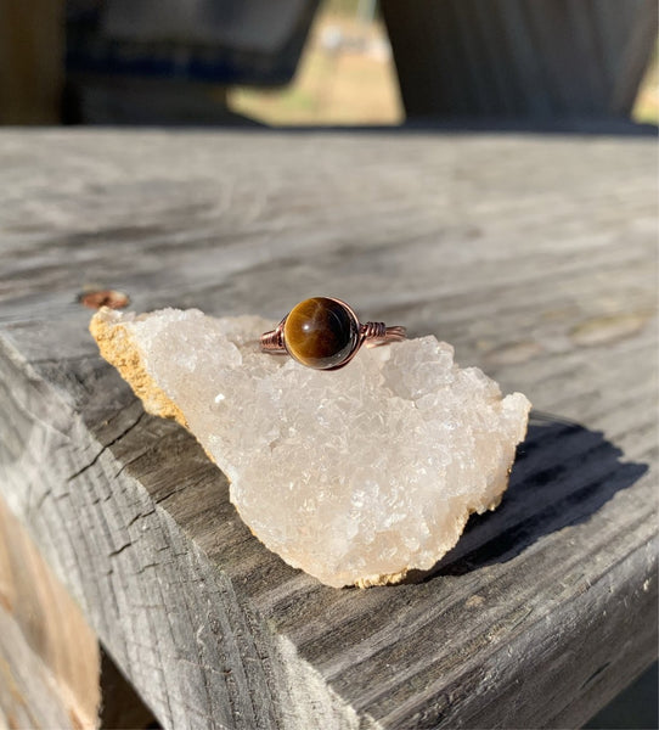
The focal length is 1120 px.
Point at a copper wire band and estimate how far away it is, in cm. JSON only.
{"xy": [364, 336], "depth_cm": 14.8}
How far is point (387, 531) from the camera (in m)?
0.136
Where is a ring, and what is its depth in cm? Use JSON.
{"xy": [325, 333], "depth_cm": 14.1}
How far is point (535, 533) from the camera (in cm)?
15.1
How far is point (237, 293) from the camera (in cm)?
20.9
